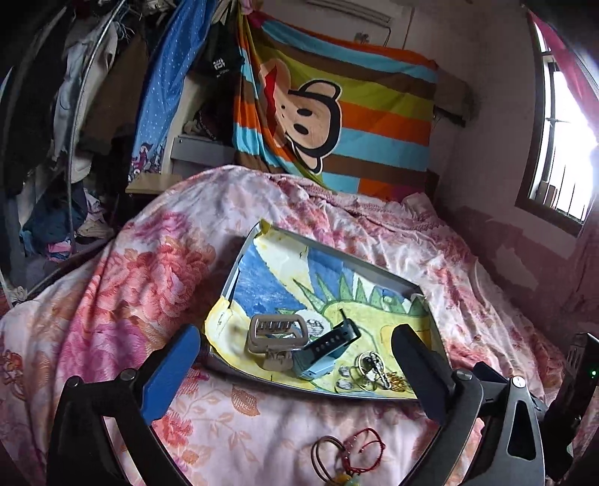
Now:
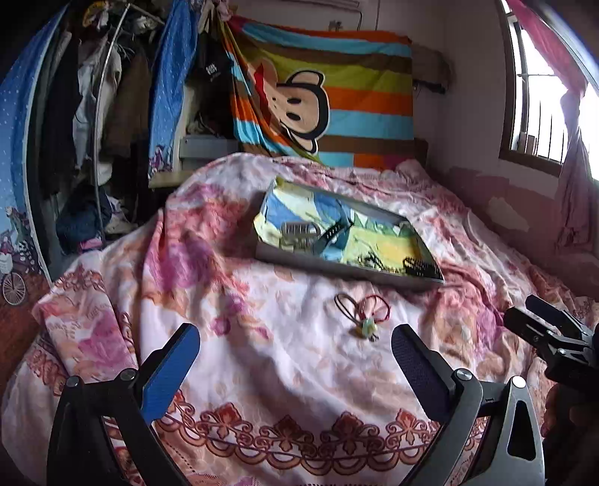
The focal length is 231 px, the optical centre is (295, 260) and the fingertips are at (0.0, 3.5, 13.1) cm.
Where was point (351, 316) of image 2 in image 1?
[329, 478]
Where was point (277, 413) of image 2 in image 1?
out of view
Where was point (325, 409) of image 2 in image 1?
out of view
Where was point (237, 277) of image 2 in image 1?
[175, 411]
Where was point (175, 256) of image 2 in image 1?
[98, 352]
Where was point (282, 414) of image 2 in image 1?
out of view
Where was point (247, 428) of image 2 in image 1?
out of view
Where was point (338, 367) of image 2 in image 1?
out of view
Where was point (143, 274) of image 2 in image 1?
[54, 384]
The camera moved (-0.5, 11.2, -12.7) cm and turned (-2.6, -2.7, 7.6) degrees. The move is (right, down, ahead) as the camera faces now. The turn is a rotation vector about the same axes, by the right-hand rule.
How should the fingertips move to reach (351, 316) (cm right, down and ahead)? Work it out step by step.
Same point in image 1: (329, 478)
Lens distortion: too large to triangulate
Estimated depth ≈ 28.4 cm
Right of the camera ≈ 7.1 cm
Down from the camera ≈ 7.2 cm
Offset = (right, down, depth) - fingertips = (7.1, 7.2, 28.4) - (0.0, 3.5, 13.1) = (7.1, 3.7, 15.3) cm
Between the fingers? no
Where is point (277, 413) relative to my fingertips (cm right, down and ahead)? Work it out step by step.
Same point in image 1: out of view, so can't triangulate
Estimated depth ≈ 15.8 cm
Right of the camera ≈ -1.5 cm
Down from the camera ≈ 12.4 cm
Offset = (right, down, depth) - fingertips = (-1.5, 12.4, 15.8) - (0.0, 3.5, 13.1) = (-1.5, 8.9, 2.7) cm
Between the fingers? no
